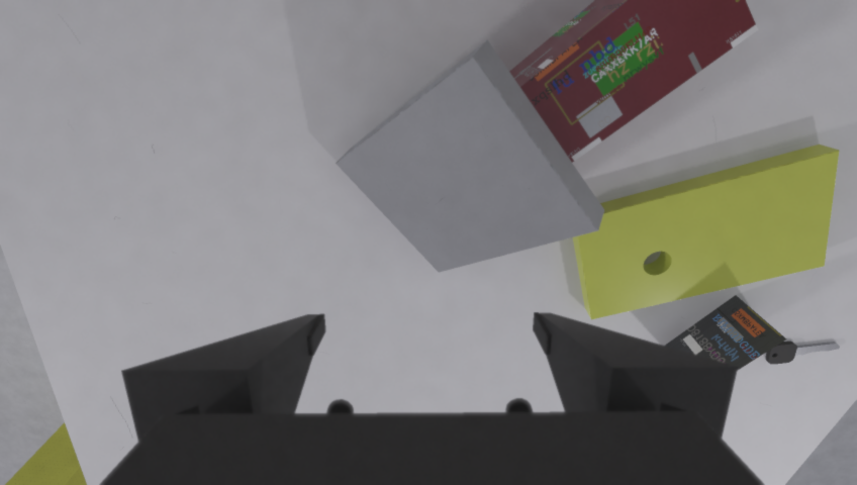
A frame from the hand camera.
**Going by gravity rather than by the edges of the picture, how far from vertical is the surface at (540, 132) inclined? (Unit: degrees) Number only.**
34

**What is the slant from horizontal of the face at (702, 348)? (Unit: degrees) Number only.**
90

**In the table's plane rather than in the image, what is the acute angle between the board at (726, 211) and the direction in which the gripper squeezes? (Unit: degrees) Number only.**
17

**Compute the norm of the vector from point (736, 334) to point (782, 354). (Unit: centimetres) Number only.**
8

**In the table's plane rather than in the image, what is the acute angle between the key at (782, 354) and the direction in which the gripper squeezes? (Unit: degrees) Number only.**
9

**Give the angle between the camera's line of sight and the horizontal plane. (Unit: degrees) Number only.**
63

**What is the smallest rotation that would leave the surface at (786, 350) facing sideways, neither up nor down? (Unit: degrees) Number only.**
89

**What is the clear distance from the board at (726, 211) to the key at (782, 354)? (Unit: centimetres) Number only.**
7

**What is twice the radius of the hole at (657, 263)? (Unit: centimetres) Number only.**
2

